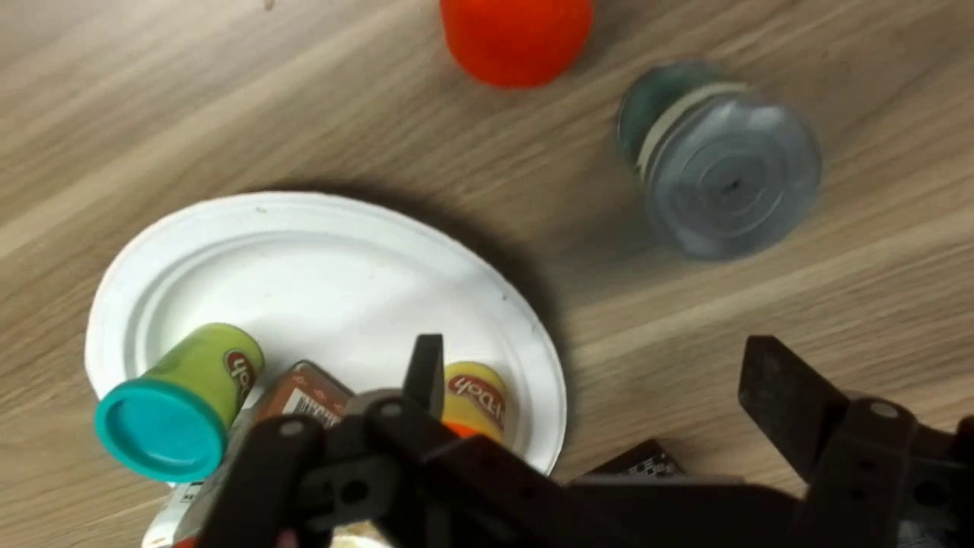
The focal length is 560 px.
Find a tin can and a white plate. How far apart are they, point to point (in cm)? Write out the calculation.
Tin can: at (718, 147), depth ≈ 14.2 cm
White plate: at (309, 267), depth ≈ 24.3 cm
Offset in the image plane ≈ 14.0 cm
Depth offset = 24.3 - 14.2 = 10.1 cm
Total distance = √(offset in the image plane² + depth offset²) = √(14.0² + 10.1²) = 17.3 cm
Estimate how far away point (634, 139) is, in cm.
17.6
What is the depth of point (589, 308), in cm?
24.5
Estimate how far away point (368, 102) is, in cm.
20.7
